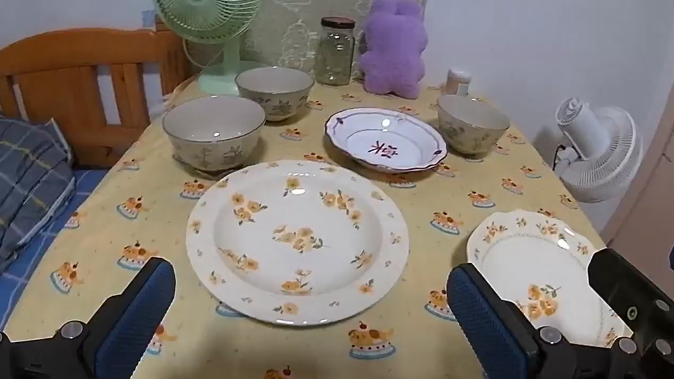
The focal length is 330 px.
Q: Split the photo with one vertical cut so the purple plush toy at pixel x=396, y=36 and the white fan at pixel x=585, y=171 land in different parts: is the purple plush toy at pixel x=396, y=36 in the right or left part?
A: Left
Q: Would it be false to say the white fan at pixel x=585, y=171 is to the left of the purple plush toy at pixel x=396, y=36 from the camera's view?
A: Yes
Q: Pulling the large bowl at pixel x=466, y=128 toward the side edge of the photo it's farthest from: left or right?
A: Left
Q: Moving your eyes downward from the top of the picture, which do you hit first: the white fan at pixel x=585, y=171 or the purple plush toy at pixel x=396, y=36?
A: The purple plush toy
